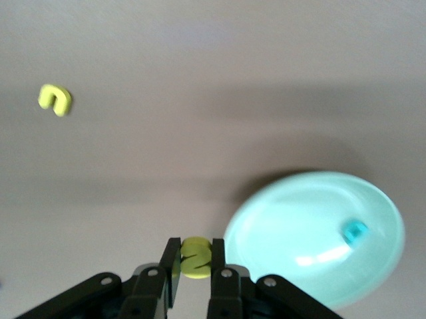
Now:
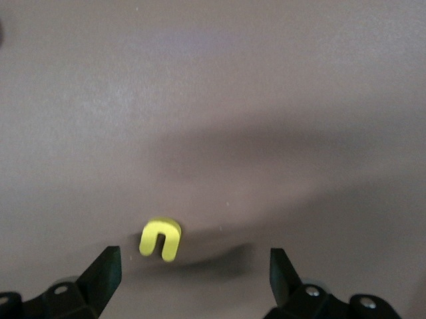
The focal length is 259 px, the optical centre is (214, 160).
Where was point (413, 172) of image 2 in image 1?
[228, 94]
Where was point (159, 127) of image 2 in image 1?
[57, 18]
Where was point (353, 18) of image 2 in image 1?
out of view
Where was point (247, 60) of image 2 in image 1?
out of view
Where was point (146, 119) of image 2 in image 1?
[48, 10]
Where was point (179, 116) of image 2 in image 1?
[72, 13]
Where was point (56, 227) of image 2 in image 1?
out of view
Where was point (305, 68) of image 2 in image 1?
[165, 0]
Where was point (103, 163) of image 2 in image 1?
[15, 35]
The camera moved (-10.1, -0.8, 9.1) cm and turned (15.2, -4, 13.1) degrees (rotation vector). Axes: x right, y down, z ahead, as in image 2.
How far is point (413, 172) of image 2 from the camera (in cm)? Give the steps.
Same point in image 1: (228, 94)
Lens distortion: small
Corrected for the turn = (228, 94) rotated by (-15.2, 4, -13.1) degrees = (238, 160)
Disparity in x = 238 - 413 = -175 px
Pixels from centre = 238 - 214 = 24 px
Depth = (focal length * move right - pixels from centre * move ahead) / disparity = (259 * (-10.1) - 24 * 9.1) / (-175) = (-2615.9 - 218.4) / (-175) = -2834.3 / (-175) = 16.2 cm
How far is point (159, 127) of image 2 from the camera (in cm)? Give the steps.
Same point in image 1: (57, 18)
Lens distortion: small
Corrected for the turn = (57, 18) rotated by (-15.2, 4, -13.1) degrees = (75, 132)
Disparity in x = 75 - 159 = -84 px
Pixels from centre = 75 - 214 = -139 px
Depth = (focal length * move right - pixels from centre * move ahead) / disparity = (259 * (-10.1) - (-139) * 9.1) / (-84) = (-2615.9 - (-1264.9)) / (-84) = -1351 / (-84) = 16.1 cm
